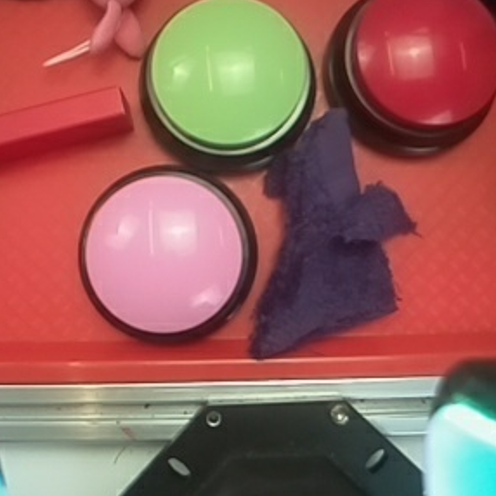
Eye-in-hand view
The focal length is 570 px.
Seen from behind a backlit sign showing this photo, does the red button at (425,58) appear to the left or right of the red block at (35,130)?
left
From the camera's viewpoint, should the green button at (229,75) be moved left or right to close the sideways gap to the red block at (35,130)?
left
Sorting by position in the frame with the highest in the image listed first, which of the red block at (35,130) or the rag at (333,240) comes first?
the red block
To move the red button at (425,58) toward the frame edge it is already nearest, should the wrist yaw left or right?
left
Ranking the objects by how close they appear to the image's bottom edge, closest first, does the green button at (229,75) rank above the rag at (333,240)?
no
